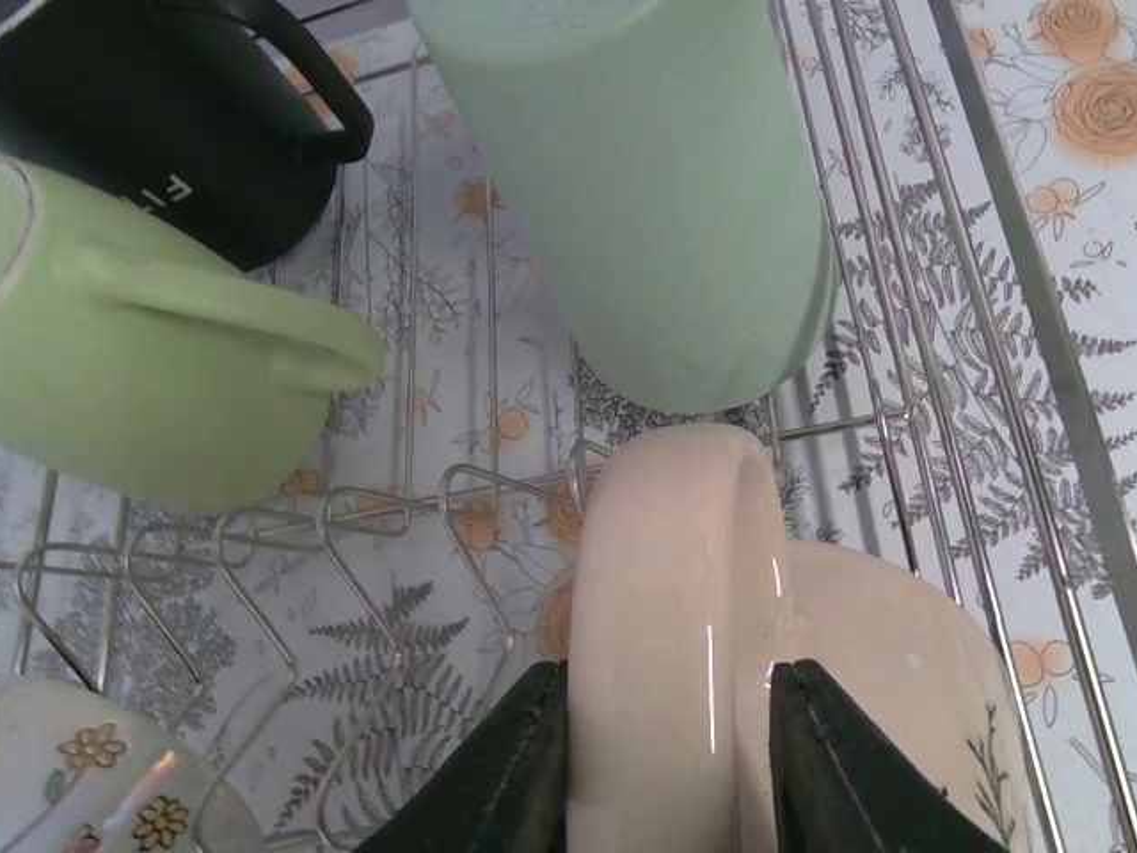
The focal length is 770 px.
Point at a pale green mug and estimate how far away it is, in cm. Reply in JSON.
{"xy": [141, 368], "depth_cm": 20.3}
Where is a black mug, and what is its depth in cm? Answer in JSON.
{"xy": [132, 93], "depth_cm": 22.4}
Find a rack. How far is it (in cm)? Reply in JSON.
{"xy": [162, 550], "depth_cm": 30.0}
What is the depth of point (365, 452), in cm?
29.3
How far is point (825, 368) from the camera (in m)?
0.262
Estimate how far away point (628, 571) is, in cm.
8.7
